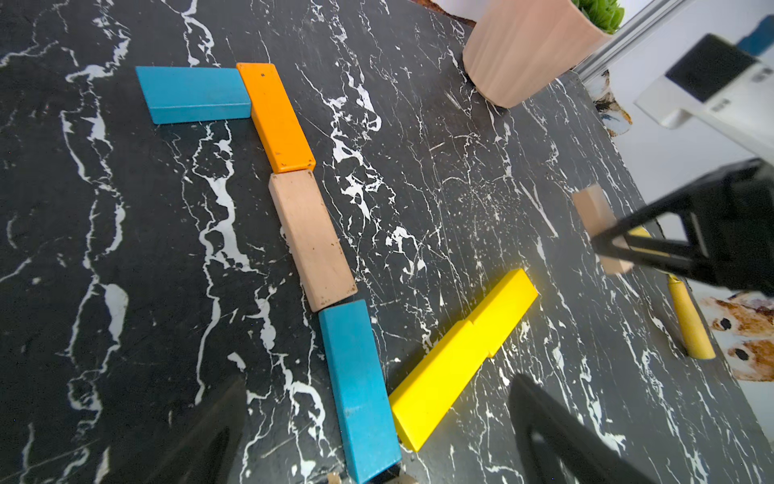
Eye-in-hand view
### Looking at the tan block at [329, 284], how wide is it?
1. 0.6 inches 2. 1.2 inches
2

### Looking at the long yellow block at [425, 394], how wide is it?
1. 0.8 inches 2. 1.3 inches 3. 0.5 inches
2

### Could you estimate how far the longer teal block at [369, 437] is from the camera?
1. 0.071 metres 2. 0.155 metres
2

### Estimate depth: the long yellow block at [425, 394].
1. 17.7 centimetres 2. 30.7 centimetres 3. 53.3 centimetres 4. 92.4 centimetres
1

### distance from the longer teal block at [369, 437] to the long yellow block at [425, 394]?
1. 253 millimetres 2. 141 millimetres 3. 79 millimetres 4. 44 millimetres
4

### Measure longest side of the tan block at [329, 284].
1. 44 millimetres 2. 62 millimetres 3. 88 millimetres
3

